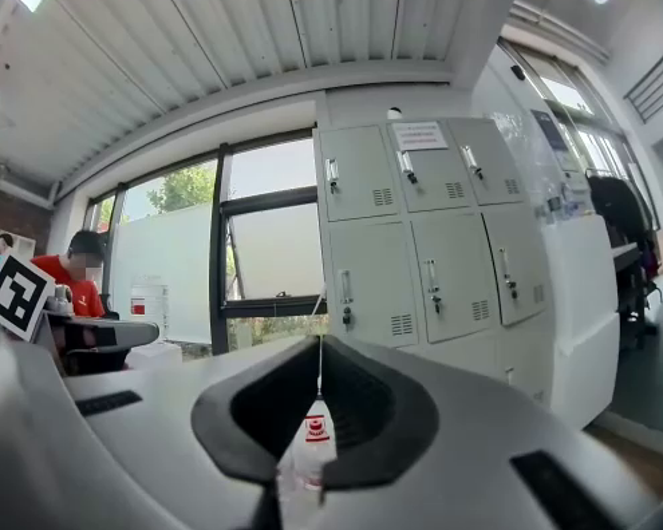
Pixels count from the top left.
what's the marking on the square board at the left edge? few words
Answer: black and white fiducial-style pattern
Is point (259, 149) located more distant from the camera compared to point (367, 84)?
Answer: Yes.
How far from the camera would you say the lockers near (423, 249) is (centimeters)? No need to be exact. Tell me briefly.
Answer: Looking through the camera, the lockers near (423, 249) is about 66 centimetres away.
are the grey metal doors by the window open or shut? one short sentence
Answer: The grey metal doors are shut.
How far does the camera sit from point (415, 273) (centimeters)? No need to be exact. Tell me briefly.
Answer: Relative to the camera, point (415, 273) sits at a depth of 65 centimetres.
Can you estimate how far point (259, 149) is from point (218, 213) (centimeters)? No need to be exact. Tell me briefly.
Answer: A straight line from point (218, 213) to point (259, 149) would be 71 centimetres long.
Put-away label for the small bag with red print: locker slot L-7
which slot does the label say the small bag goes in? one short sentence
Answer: The label says it goes in locker slot L-7.
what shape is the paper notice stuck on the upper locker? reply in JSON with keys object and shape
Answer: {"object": "paper notice", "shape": "rectangle"}
